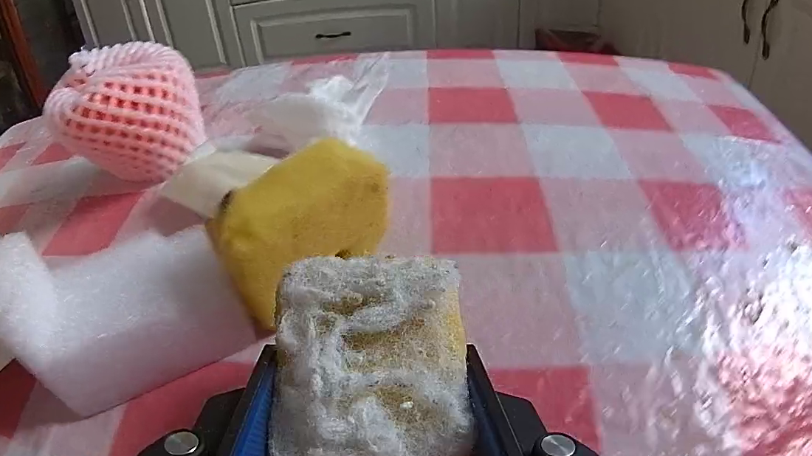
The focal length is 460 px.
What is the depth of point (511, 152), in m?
0.24
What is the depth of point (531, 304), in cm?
16.9
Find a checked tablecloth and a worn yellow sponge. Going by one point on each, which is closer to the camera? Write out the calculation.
Checked tablecloth: pixel (622, 232), depth ≈ 19.1 cm
Worn yellow sponge: pixel (368, 387), depth ≈ 9.7 cm
Compare the depths: 9.7 < 19.1
Closer to the camera: worn yellow sponge
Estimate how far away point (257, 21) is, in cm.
150.8
